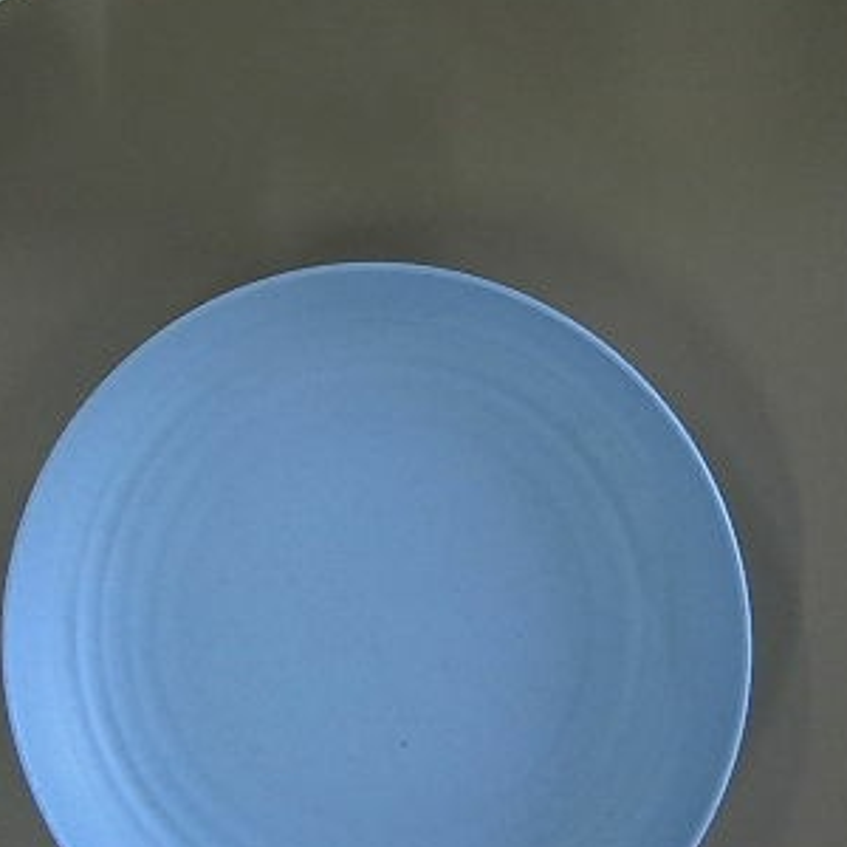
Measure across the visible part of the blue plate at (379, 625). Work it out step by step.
True size ≈ 22.5 cm
Edges: (4, 632), (749, 632)
Size in the image = 749 - 4 = 745 px
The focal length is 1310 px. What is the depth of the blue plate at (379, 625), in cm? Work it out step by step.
Depth = focal length × true size / size in the image = 1310 × 22.5 / 745 = 39.6 cm
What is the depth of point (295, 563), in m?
0.418
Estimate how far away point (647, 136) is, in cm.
42.1
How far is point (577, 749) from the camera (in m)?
0.408
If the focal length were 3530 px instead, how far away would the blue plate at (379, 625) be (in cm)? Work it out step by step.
Depth = focal length × true size / size in the image = 3530 × 22.5 / 745 = 106.6 cm
